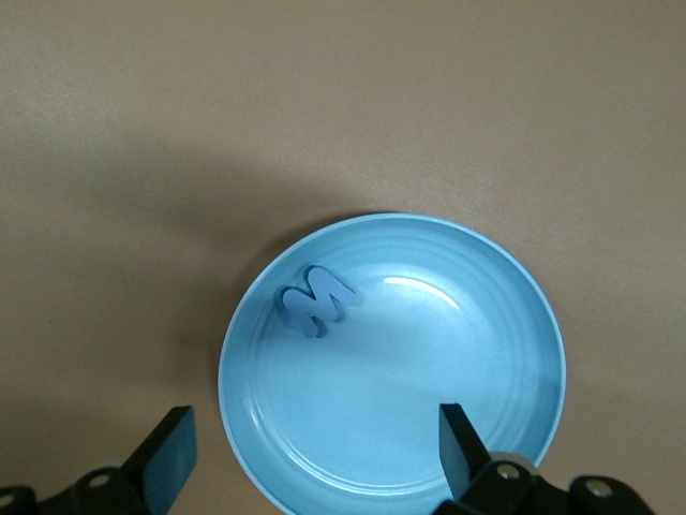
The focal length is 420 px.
Operator: What's the camera depth reading for the blue plate seen at <513, 322>?
A: 37.1cm B: 56.0cm C: 24.6cm
Robot: C: 24.6cm
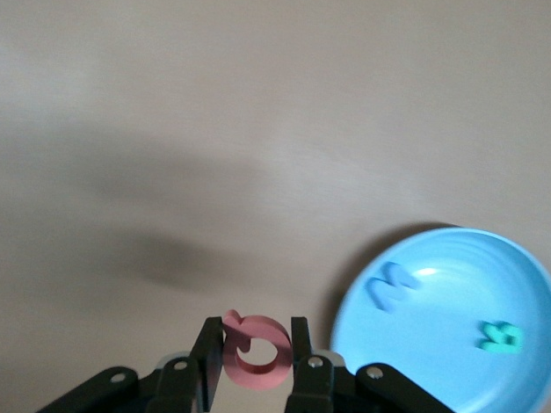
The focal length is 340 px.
Operator: What's the camera depth reading for the round sky-blue plate seen at <452, 286>?
A: 15.9cm B: 29.1cm
Robot: B: 29.1cm
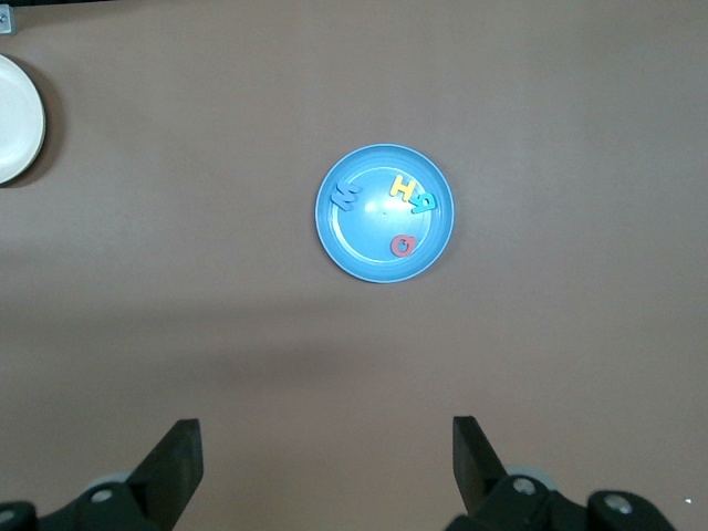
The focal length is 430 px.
Operator: What's the camera depth reading for the spot at <416, 337>?
A: 64.5cm B: 299.1cm C: 138.9cm
Robot: A: 64.5cm
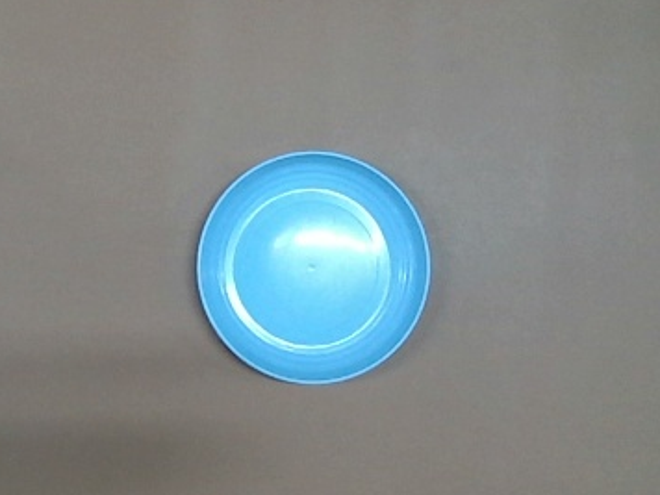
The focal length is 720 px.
Operator: What's the camera depth reading for the blue plate seen at <312, 266>?
A: 30.3cm B: 63.1cm
Robot: B: 63.1cm
